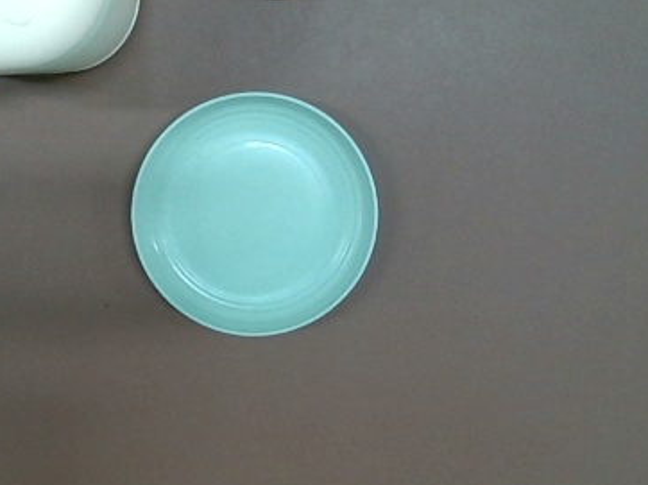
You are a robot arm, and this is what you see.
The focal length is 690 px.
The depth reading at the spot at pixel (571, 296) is sixty-two centimetres.
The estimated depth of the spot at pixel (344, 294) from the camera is fifty-eight centimetres.
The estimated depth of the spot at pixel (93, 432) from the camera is sixty-one centimetres.
